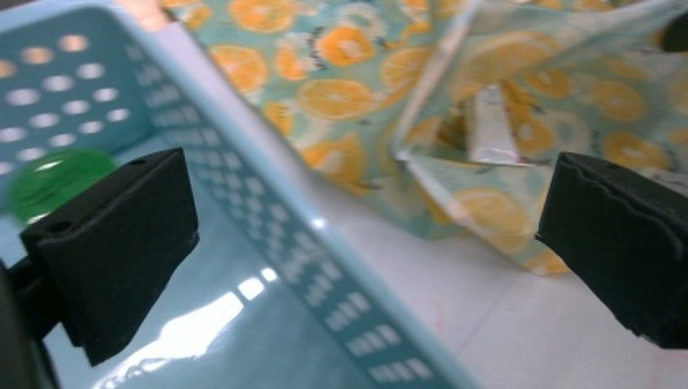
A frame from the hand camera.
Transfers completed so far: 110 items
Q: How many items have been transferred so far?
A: A total of 110 items have been transferred so far.
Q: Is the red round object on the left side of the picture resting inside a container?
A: The round object inside the container is green, not red.
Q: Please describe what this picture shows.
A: The picture shows two dark gripper fingers above a pale surface, with a perforated blue plastic basket holding a green round object on the left and an orange-slice-patterned fabric bag holding a small pale item on the right.
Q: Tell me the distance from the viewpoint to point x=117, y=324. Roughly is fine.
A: 6 cm
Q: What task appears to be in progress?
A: The gripper appears to be moving items between the bag and the basket, although the direction of transfer is not clear.
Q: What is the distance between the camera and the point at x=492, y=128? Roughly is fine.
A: 22 cm
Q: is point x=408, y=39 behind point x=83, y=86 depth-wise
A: yep
